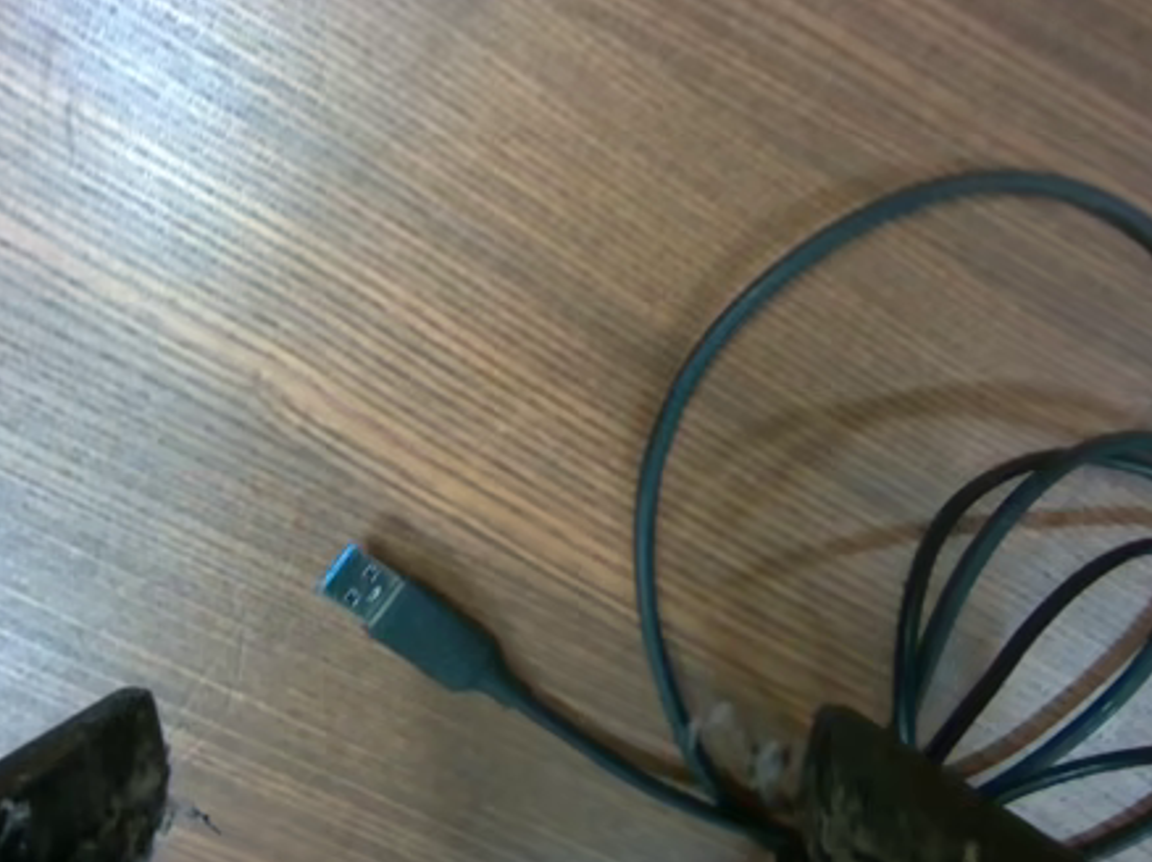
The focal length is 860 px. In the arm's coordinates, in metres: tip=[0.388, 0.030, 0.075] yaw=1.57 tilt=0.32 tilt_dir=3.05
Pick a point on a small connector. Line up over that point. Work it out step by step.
Small connector: at (408, 618)
Where the gripper would land: (479, 543)
Error right in the image ≈ -0.015 m
Error up in the image ≈ -0.014 m
Image right, in the arm's axes = (cos(yaw), sin(yaw)) = (cos(1.57), sin(1.57)) = (0.001, 1.000)
Image up, in the arm's axes = (-sin(yaw), cos(yaw)) = (-1.000, 0.001)
Move = error right · image right + error up · image up = -0.015 · (0.001, 1.000) + (-0.014) · (-1.000, 0.001) = (0.014, -0.015) m
Goal = tip + move = (0.388, 0.030) + (0.014, -0.015) = (0.402, 0.015) m
Length of the move = √(0.014² + (-0.015)²) = 0.021 m
Already lined up (within 0.02 m)? 0.021 ≥ 0.02, so no
